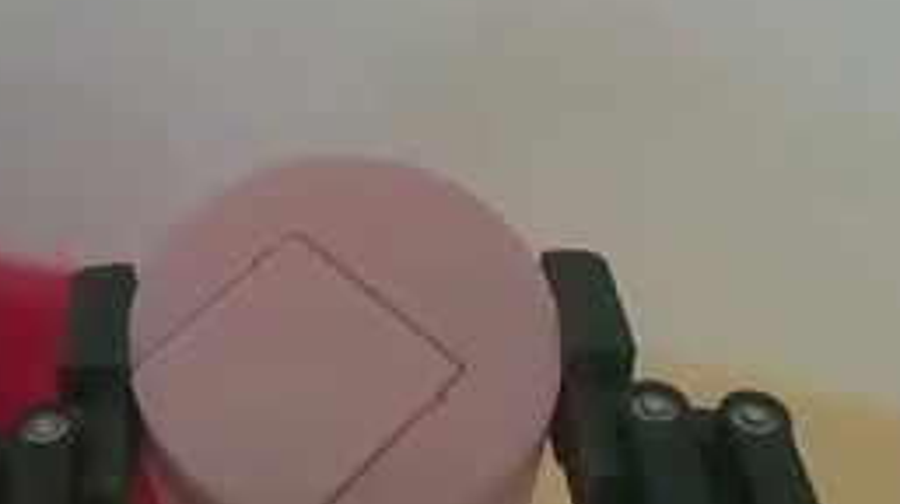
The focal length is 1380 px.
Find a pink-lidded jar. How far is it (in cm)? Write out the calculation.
Position in the image: (316, 386)
Edges: (135, 395), (558, 359)
Size in pixels = sqrt((558 - 135)^2 + (395 - 359)^2) = 425 px
True size: about 4.8 cm
Distance = focal length * true size / size in pixels = 1380 * 4.8 / 425 = 15.6 cm
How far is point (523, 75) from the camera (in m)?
0.348
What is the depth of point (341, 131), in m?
0.371
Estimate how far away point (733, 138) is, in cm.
34.0
